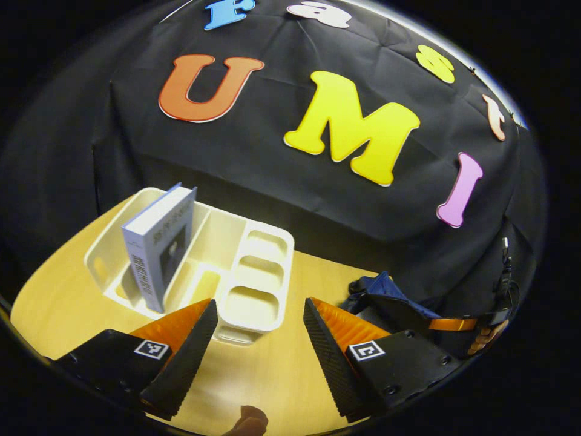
Please determine how far apart pixel (262, 226) and the white bookshelf at (244, 272) are.
Answer: 0.111 meters
Please determine how far apart pixel (196, 111) and pixel (377, 99) are.
Answer: 0.502 meters
Please determine how far apart pixel (382, 174) and pixel (196, 233) are.
Answer: 0.508 meters
Please determine how far apart pixel (303, 129) and pixel (349, 84) are.
Answer: 0.211 meters
Which is closer to where the photo was taken from, the white bookshelf at (244, 272) or pixel (303, 129)?
Answer: The white bookshelf at (244, 272)
Estimate depth: pixel (262, 226).
Answer: 0.366 meters
